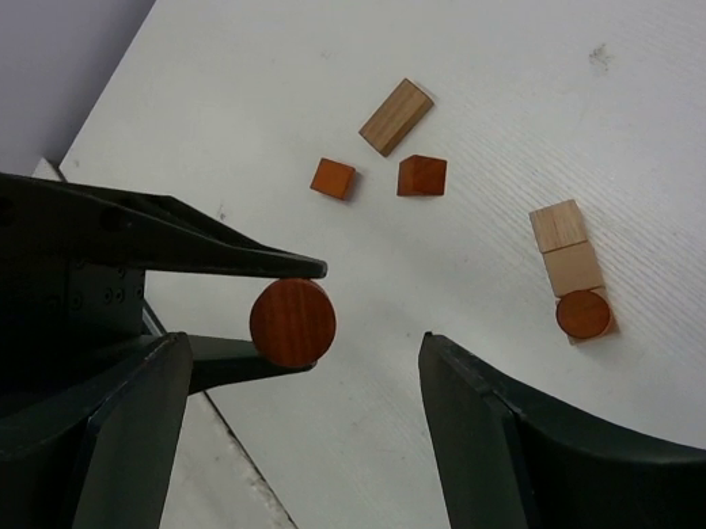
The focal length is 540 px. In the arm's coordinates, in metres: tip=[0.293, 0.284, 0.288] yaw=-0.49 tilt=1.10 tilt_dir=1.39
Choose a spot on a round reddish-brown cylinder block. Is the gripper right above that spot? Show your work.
Round reddish-brown cylinder block: at (293, 322)
Spot straight below the gripper: (513, 349)
Offset right in the image: about -0.018 m
Offset up in the image: about 0.008 m
Image right, in the arm's axes = (cos(yaw), sin(yaw)) = (cos(-0.49), sin(-0.49)) = (0.882, -0.471)
Image up, in the arm's axes = (-sin(yaw), cos(yaw)) = (0.471, 0.882)
Move = offset right * image right + offset up * image up = -0.018 * (0.882, -0.471) + 0.008 * (0.471, 0.882) = (-0.012, 0.016) m
Target = tip + move = (0.293, 0.284) + (-0.012, 0.016) = (0.281, 0.300) m
Length of the move = sqrt((-0.012)^2 + 0.016^2) = 0.02000 m
Lined up (within 0.02 m)? 0.02000 >= 0.02, so no
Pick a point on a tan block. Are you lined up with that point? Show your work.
Tan block: at (573, 267)
Spot straight below the gripper: (513, 349)
Offset right in the image: about 0.047 m
Offset up in the image: about 0.051 m
Image right, in the arm's axes = (cos(yaw), sin(yaw)) = (cos(-0.49), sin(-0.49)) = (0.882, -0.471)
Image up, in the arm's axes = (-sin(yaw), cos(yaw)) = (0.471, 0.882)
Move = offset right * image right + offset up * image up = 0.047 * (0.882, -0.471) + 0.051 * (0.471, 0.882) = (0.065, 0.023) m
Target = tip + move = (0.293, 0.284) + (0.065, 0.023) = (0.358, 0.307) m
Length of the move = sqrt(0.065^2 + 0.023^2) = 0.069 m
Lined up (within 0.02 m)? 0.069 >= 0.02, so no
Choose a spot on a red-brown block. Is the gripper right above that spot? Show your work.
Red-brown block: at (420, 177)
Spot straight below the gripper: (513, 349)
Offset right in the image: about -0.058 m
Offset up in the image: about 0.137 m
Image right, in the arm's axes = (cos(yaw), sin(yaw)) = (cos(-0.49), sin(-0.49)) = (0.882, -0.471)
Image up, in the arm's axes = (-sin(yaw), cos(yaw)) = (0.471, 0.882)
Move = offset right * image right + offset up * image up = -0.058 * (0.882, -0.471) + 0.137 * (0.471, 0.882) = (0.013, 0.148) m
Target = tip + move = (0.293, 0.284) + (0.013, 0.148) = (0.306, 0.432) m
Length of the move = sqrt(0.013^2 + 0.148^2) = 0.149 m
Lined up (within 0.02 m)? 0.149 >= 0.02, so no
